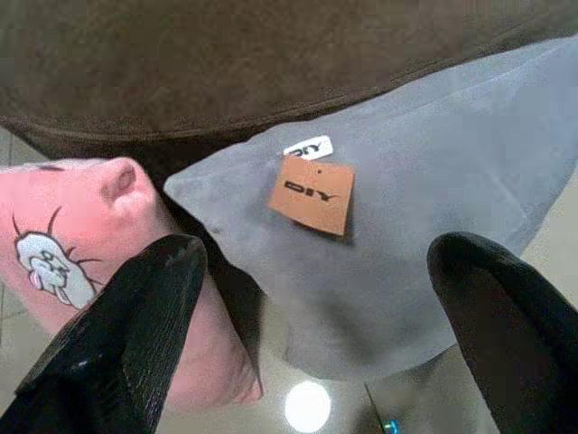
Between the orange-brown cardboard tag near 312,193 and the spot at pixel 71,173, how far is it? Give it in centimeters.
The orange-brown cardboard tag near 312,193 lies at a distance from the spot at pixel 71,173 of about 21.5 centimeters.
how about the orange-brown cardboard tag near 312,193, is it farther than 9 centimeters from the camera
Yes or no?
yes
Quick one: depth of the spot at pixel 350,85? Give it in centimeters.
From where the picture was taken, the spot at pixel 350,85 is about 26.0 centimeters away.
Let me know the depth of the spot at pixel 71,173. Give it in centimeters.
The estimated depth of the spot at pixel 71,173 from the camera is 30.0 centimeters.
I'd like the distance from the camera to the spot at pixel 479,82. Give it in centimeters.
The distance from the camera to the spot at pixel 479,82 comes out to 22.3 centimeters.
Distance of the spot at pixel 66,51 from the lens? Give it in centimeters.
From where the picture was taken, the spot at pixel 66,51 is about 30.2 centimeters away.
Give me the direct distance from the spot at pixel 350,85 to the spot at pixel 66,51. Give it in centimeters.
The distance of the spot at pixel 350,85 from the spot at pixel 66,51 is about 23.7 centimeters.
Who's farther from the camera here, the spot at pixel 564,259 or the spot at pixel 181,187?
Given the spot at pixel 564,259 and the spot at pixel 181,187, the farther one from the lens is the spot at pixel 564,259.
